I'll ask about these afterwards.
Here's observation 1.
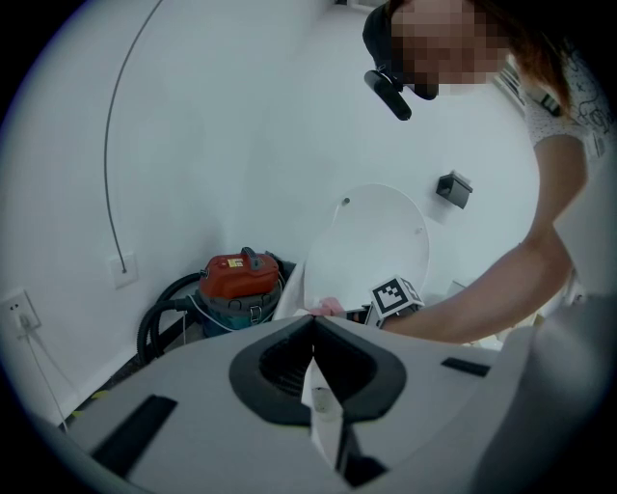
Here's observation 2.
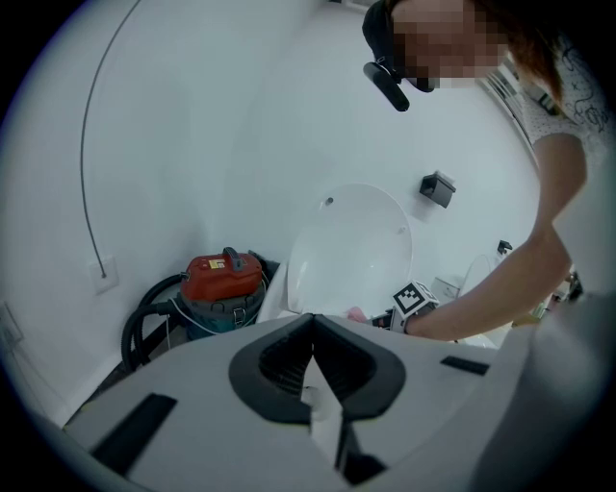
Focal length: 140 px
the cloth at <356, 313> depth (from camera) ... 15.7 inches.
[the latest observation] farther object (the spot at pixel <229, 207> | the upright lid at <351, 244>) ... The spot at pixel <229, 207>.
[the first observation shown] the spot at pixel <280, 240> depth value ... 31.0 inches.
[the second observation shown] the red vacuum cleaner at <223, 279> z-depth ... 16.8 inches.
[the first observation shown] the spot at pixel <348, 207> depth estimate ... 15.8 inches.
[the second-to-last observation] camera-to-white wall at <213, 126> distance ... 17.0 inches.
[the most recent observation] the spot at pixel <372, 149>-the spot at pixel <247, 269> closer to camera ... The spot at pixel <247, 269>.
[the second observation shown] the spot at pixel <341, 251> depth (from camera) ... 16.3 inches.
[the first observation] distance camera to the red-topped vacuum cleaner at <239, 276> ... 18.0 inches.
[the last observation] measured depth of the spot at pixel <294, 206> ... 28.3 inches.
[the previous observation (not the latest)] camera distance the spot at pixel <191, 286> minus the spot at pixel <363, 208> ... 5.7 inches.
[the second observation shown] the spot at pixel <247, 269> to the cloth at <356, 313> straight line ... 15.6 inches.
